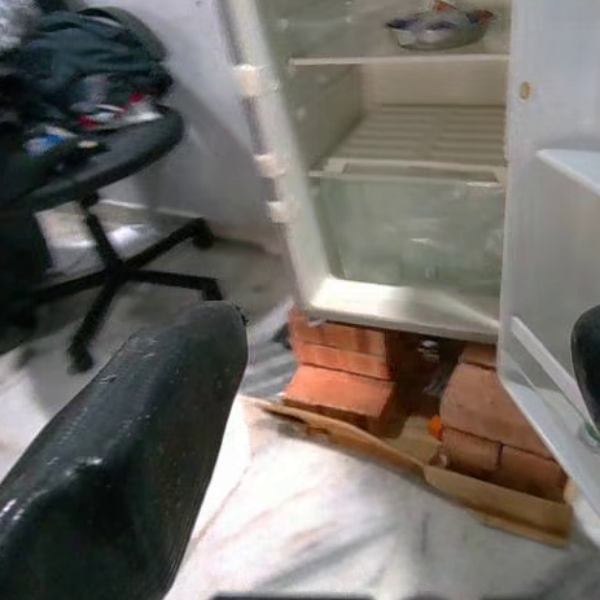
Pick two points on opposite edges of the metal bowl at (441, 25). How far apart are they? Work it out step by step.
Actual size ≈ 13.7 cm
Edge pixels: (394, 34), (492, 17)
Size in pixels = √((492 − 394)² + (34 − 17)²) = 99 px
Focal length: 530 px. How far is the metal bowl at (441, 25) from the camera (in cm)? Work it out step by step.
Distance from the camera = focal length × actual size / size in pixels = 530 × 13.7 / 99 = 73.3 cm
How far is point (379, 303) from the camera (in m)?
0.95
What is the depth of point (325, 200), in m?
0.92
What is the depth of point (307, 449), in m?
1.01
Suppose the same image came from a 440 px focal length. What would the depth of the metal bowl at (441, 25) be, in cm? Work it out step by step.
Distance from the camera = focal length × actual size / size in pixels = 440 × 13.7 / 99 = 60.9 cm
